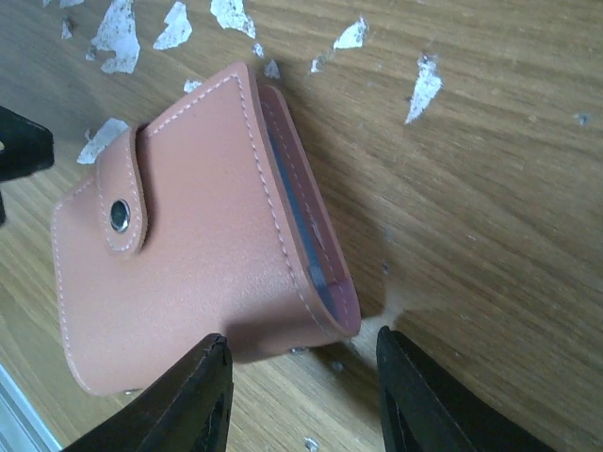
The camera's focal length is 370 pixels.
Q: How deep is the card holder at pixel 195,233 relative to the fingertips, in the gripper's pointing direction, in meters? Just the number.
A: 0.016
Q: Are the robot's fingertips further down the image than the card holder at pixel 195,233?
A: yes
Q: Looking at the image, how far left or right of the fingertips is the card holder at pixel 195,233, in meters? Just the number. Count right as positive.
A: -0.029
